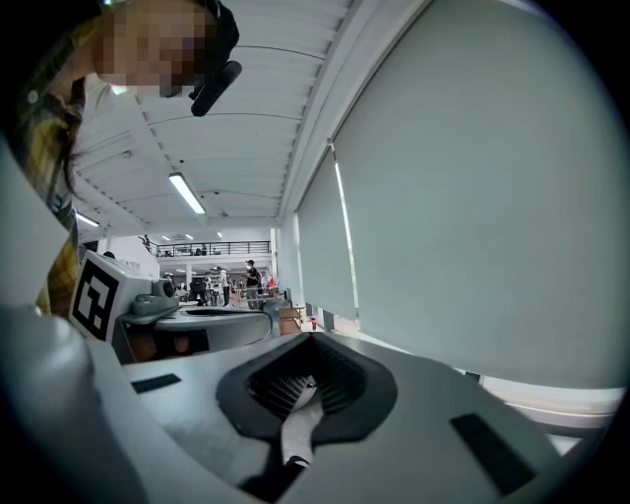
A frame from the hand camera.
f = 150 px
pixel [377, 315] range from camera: 90.0 cm.
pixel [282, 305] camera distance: 255.5 cm.
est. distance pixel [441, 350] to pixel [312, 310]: 217.3 cm.
